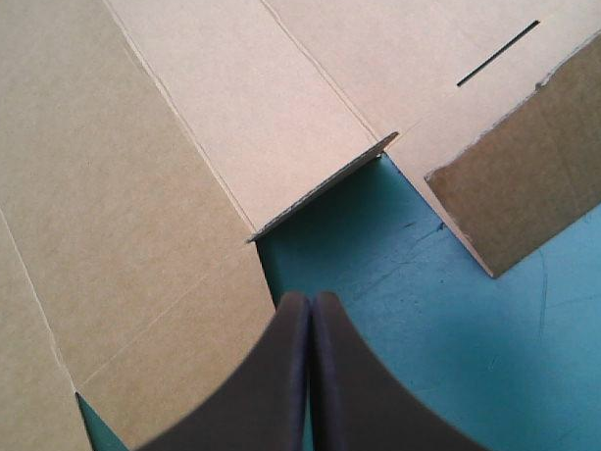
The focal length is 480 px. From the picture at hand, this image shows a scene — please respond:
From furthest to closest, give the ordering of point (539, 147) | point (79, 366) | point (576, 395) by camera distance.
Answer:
1. point (79, 366)
2. point (576, 395)
3. point (539, 147)

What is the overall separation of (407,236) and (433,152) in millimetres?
54

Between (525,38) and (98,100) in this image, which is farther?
(98,100)

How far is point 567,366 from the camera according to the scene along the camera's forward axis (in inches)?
10.01

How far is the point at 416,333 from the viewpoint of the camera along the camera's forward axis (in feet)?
0.926

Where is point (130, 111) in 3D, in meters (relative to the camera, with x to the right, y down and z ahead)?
(-0.133, -0.090, 0.378)

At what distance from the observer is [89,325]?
1.173 ft

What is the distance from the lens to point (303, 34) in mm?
340

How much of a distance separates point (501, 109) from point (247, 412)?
10.45 inches

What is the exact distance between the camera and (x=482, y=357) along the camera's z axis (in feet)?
0.881

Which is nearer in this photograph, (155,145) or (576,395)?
(576,395)

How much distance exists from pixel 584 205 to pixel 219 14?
284mm

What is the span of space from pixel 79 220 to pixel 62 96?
0.364ft

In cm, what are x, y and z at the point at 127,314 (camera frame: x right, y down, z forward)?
(-12.2, 6.2, 34.9)

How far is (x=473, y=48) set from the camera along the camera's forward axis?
0.296m

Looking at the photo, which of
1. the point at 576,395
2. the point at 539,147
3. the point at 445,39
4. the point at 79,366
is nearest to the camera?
the point at 539,147

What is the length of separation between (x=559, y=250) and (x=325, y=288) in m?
0.134

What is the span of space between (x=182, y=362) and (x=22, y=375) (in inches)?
5.39

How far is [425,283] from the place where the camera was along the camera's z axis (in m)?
0.285

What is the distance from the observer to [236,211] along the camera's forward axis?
332mm

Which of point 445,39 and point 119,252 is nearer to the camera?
point 445,39

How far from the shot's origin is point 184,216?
1.132ft

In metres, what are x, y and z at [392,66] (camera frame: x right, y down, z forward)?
(0.060, -0.104, 0.312)
